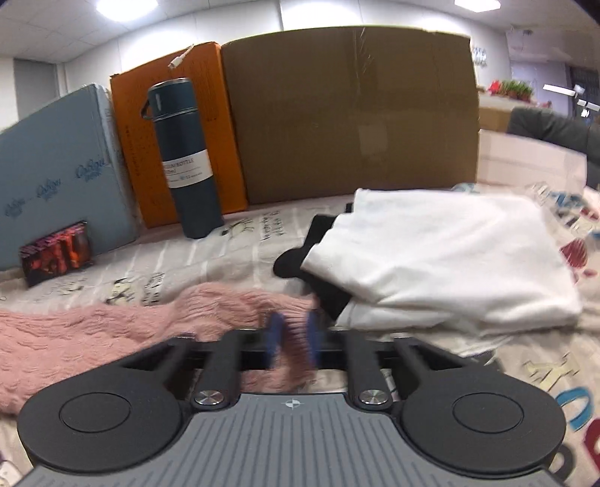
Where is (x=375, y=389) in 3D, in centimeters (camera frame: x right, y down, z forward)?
(2.0, 3.4, 6.0)

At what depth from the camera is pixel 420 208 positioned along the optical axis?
279 millimetres

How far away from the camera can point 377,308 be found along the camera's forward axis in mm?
177

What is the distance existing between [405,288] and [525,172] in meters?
0.469

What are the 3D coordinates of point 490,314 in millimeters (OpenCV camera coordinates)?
(134, 44, 153)

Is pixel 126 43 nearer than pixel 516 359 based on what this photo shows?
No

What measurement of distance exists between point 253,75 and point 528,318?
44.4 centimetres

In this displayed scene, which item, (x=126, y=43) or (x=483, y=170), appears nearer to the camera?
(x=483, y=170)

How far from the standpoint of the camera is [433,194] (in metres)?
0.305

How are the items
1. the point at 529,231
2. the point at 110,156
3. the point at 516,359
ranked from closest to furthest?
1. the point at 516,359
2. the point at 529,231
3. the point at 110,156

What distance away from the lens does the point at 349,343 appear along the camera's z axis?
8.6 cm

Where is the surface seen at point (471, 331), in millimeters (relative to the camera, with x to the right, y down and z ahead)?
(122, 56, 159)

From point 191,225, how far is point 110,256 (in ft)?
0.494

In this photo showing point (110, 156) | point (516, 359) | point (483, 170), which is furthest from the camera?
point (483, 170)

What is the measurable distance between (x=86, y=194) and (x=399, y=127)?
513mm

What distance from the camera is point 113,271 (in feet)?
1.069

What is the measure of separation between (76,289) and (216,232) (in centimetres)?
21.9

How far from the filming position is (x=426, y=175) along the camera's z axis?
0.431 metres

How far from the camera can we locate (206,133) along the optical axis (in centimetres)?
38.9

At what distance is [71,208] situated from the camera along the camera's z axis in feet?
1.128

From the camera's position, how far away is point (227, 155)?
1.346 feet

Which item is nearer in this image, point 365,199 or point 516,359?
point 516,359

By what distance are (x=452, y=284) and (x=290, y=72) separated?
0.366 metres
